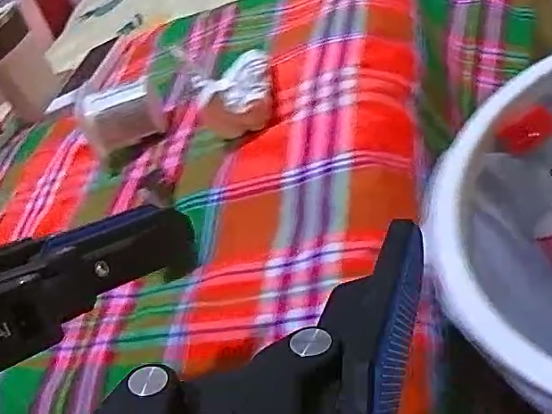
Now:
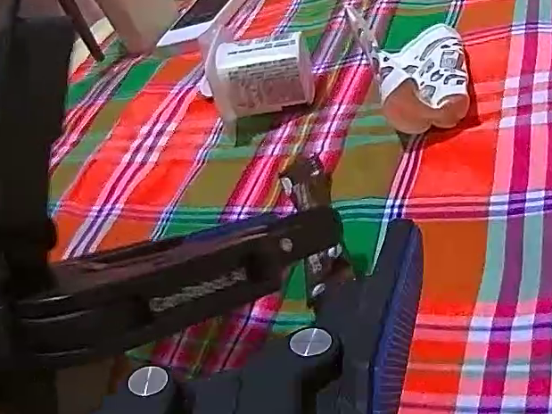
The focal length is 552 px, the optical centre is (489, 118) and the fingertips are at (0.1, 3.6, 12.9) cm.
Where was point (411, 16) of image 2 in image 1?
[239, 50]
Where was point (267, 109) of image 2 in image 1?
[129, 142]
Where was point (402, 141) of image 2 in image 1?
[226, 146]
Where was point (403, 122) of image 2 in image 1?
[225, 131]
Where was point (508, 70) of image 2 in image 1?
[303, 77]
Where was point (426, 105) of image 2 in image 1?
[234, 112]
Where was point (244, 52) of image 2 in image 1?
[103, 98]
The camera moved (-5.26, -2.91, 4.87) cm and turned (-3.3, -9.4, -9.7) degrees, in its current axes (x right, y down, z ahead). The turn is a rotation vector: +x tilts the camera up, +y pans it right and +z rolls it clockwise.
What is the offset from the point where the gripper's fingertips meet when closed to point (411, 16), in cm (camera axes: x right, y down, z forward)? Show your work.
In image 1: (239, 50)
Lens distortion: too large to triangulate
Depth ≈ 30.0 cm
Right of the camera ≈ -4.3 cm
Down from the camera ≈ -5.7 cm
From the fingertips = (right, down, depth) − fingertips = (-4.3, -5.7, 30.0) − (0.1, 3.6, 12.9) = (-4.4, -9.3, 17.1) cm
Between the fingers? no
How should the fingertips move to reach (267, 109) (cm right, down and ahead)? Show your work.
In image 1: (129, 142)
Lens distortion: too large to triangulate
Depth ≈ 24.8 cm
Right of the camera ≈ -10.5 cm
Down from the camera ≈ -0.5 cm
From the fingertips = (right, down, depth) − fingertips = (-10.5, -0.5, 24.8) − (0.1, 3.6, 12.9) = (-10.6, -4.1, 11.9) cm
Between the fingers? no
